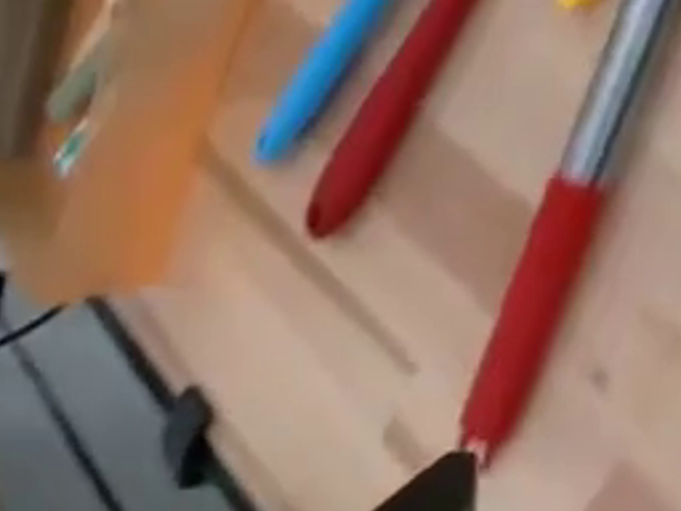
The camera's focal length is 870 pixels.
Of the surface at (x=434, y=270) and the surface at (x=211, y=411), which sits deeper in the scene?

The surface at (x=211, y=411)

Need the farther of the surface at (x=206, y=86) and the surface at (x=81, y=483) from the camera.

The surface at (x=81, y=483)

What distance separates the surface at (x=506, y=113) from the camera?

0.344 meters

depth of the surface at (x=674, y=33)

0.287 meters

